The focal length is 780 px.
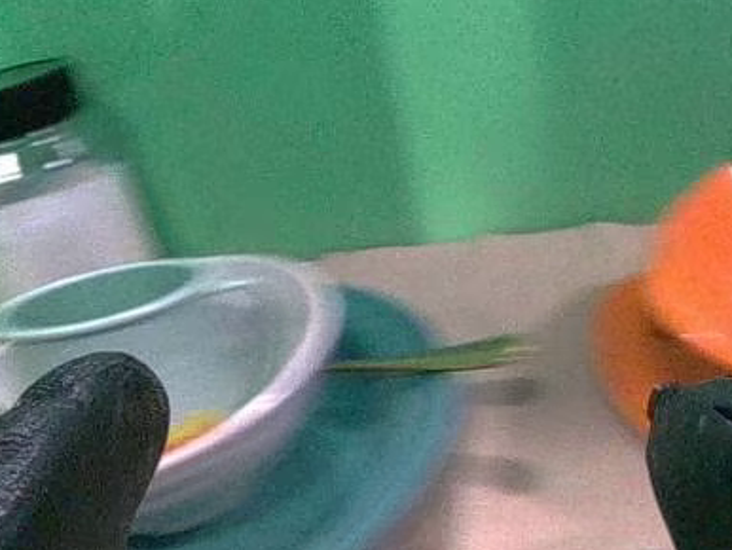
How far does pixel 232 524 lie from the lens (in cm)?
27.3

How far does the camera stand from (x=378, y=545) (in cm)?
26.9

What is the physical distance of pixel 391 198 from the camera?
471 mm

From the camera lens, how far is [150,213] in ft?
1.642

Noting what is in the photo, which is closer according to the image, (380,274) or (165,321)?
(165,321)

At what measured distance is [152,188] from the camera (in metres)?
0.493

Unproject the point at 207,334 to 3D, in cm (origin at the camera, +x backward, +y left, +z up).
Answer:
(-27.4, 5.7, -2.2)

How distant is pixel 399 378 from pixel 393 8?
0.711 feet

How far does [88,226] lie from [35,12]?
13.6 cm

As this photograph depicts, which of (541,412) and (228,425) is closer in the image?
(228,425)

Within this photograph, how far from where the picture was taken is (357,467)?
0.917ft

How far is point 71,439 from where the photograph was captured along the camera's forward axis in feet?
0.239

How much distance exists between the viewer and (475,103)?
43.8cm

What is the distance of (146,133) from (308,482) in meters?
0.278

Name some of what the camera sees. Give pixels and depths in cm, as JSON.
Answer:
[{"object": "green utensil", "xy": [440, 359], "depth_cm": 30.0}]

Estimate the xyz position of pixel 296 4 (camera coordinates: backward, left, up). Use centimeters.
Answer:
(-43.2, 3.9, 14.7)

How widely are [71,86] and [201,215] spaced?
112mm

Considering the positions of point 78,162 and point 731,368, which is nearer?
point 731,368
